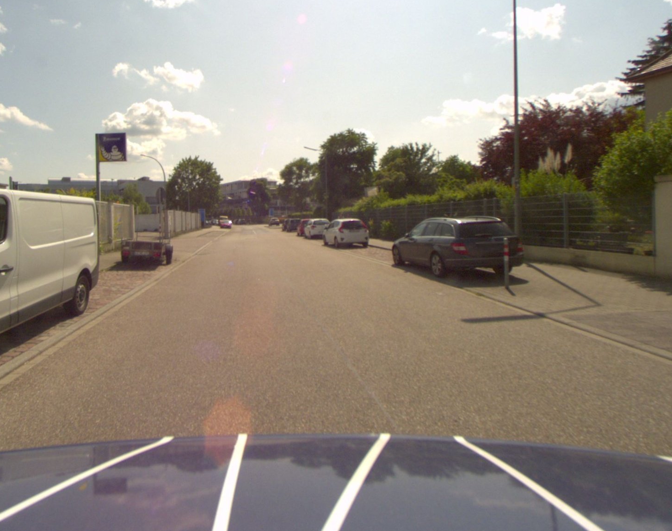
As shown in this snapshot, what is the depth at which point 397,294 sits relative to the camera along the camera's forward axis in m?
9.51

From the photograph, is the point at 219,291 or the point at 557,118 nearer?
the point at 219,291

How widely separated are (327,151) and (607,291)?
3973 centimetres

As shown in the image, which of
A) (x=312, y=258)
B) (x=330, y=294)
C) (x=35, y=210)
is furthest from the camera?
(x=312, y=258)

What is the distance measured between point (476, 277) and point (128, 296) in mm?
8591

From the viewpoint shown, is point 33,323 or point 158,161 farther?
point 158,161

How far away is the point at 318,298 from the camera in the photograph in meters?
8.75

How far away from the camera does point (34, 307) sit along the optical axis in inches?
188

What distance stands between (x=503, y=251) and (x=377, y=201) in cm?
2028

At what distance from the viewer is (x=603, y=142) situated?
23516 mm

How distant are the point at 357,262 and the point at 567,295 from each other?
739cm

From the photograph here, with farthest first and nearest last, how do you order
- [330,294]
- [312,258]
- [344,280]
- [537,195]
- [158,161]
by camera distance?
[158,161]
[312,258]
[537,195]
[344,280]
[330,294]

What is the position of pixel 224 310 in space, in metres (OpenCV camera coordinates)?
(-2.11, 0.83, 7.65)

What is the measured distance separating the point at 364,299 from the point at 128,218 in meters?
18.0

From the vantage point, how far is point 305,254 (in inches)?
724

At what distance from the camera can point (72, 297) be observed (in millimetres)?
5878

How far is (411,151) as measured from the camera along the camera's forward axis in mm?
51368

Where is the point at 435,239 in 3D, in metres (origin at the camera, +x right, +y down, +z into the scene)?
(2.38, -0.70, 11.56)

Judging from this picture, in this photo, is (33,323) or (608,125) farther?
(608,125)

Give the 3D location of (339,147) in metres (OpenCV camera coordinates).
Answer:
(0.09, -13.18, 47.34)

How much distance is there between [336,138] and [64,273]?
144 feet

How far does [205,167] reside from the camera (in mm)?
67793

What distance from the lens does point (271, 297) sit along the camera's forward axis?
8716 mm
